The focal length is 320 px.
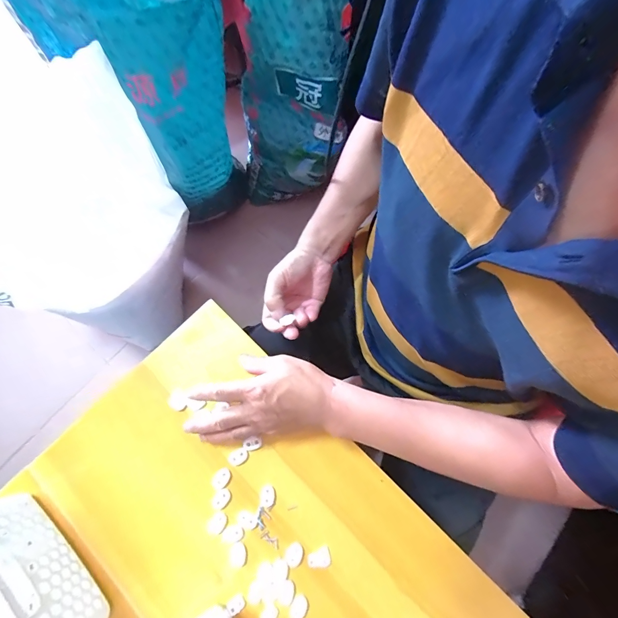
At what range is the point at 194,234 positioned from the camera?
92.7 centimetres

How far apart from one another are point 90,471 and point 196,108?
636 mm

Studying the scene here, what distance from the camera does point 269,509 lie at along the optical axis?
37.5cm

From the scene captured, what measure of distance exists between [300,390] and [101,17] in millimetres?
576

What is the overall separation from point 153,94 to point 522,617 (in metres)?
0.886

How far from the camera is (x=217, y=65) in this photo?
60.2 centimetres

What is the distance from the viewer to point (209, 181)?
76.1 centimetres

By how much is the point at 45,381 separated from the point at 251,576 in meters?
1.227

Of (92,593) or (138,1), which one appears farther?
(138,1)

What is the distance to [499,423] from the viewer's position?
31.5 centimetres

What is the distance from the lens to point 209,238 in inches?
38.10

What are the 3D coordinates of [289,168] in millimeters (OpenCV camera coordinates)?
(-51, -380, 856)

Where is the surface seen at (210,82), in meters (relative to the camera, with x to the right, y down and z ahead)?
(-0.190, -0.436, 0.611)

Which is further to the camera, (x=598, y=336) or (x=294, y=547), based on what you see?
(x=294, y=547)

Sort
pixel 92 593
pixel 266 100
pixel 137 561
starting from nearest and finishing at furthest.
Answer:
pixel 92 593
pixel 137 561
pixel 266 100

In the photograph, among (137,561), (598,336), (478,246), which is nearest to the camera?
(598,336)

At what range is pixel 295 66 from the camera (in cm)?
63.1

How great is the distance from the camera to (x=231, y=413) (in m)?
0.353

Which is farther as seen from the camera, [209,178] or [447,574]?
[209,178]

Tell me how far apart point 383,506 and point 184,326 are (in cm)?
33.9

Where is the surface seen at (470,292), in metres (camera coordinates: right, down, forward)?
(0.130, -0.013, 0.256)

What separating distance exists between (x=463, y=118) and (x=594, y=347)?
16.0cm

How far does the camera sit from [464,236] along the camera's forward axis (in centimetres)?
23.6
